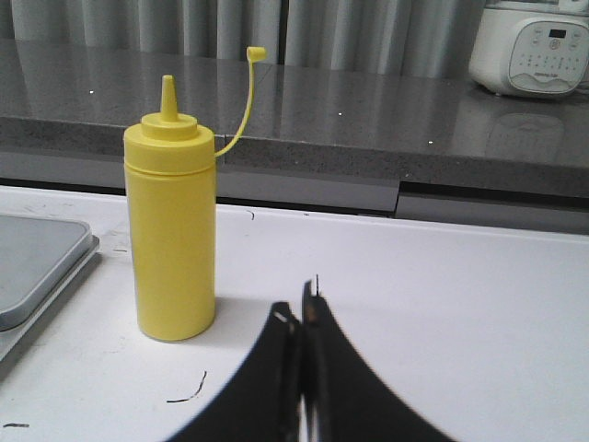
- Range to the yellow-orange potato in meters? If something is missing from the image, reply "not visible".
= not visible
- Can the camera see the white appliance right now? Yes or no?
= Yes
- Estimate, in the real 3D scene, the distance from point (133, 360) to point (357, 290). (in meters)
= 0.21
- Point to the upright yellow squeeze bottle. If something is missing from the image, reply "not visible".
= (175, 239)
